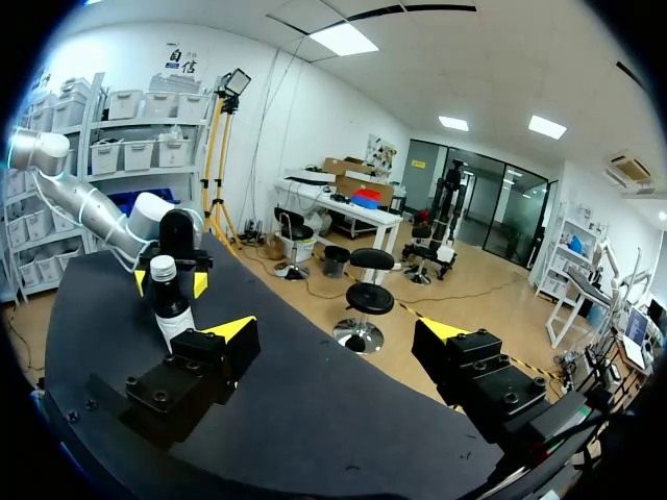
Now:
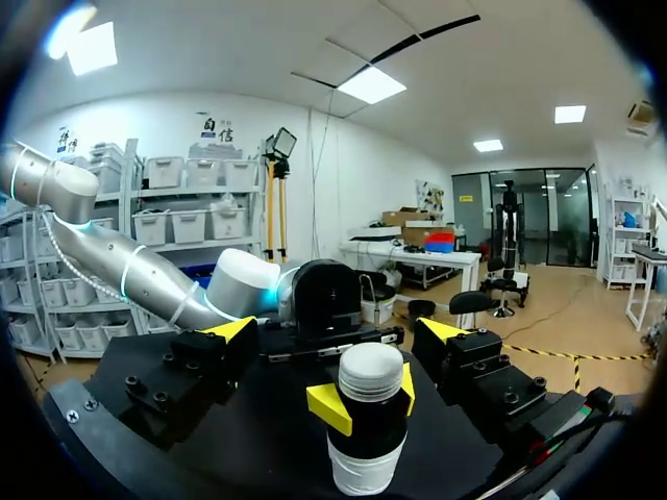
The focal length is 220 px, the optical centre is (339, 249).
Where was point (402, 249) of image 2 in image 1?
[329, 196]
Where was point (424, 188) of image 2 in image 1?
[376, 143]
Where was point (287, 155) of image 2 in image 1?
[238, 93]
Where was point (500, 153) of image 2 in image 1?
[465, 134]
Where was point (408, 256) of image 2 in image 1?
[331, 204]
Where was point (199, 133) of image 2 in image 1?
[164, 64]
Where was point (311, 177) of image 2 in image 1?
[261, 114]
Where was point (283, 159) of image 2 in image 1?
[234, 97]
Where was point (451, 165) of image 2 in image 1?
[413, 129]
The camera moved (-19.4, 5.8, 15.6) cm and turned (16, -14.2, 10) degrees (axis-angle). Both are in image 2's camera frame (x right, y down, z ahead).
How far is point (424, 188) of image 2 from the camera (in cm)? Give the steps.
Match in image 1: (376, 143)
Lens distortion: too large to triangulate
Depth ≈ 384.0 cm
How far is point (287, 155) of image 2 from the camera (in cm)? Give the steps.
Match in image 1: (238, 93)
Lens distortion: too large to triangulate
Depth ≈ 169.8 cm
